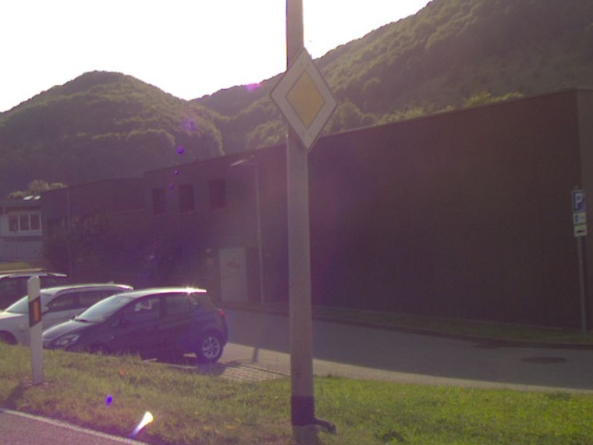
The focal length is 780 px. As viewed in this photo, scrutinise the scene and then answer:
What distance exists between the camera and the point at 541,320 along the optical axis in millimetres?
20973

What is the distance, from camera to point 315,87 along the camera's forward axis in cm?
615

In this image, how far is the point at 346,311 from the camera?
26.4m

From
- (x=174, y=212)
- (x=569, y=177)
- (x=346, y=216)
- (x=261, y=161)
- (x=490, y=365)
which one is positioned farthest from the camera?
(x=174, y=212)

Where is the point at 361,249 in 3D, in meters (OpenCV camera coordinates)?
(1.96, 0.83, 25.62)

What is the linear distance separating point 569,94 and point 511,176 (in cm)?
248

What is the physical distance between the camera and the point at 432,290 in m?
23.6

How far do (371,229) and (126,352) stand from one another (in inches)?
487

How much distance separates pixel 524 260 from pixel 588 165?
2735 millimetres

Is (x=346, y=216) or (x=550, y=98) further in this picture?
(x=346, y=216)

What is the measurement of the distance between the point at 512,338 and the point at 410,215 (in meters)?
6.34

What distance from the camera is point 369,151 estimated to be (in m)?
25.2

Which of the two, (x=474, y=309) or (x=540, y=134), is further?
(x=474, y=309)

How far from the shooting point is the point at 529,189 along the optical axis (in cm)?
2101

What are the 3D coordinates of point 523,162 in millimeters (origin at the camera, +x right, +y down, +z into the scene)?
(5574, -1467, 21011)

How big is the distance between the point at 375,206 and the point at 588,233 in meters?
8.52

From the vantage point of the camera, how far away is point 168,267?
3286 cm

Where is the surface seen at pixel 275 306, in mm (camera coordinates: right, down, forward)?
(-834, 3037, 29435)

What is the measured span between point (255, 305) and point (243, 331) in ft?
21.6

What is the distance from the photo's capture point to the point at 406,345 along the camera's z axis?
1830 centimetres

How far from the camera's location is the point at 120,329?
14366 millimetres

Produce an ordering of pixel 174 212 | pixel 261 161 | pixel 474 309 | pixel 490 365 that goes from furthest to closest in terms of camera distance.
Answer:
1. pixel 174 212
2. pixel 261 161
3. pixel 474 309
4. pixel 490 365

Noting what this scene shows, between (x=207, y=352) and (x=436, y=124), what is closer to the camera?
(x=207, y=352)
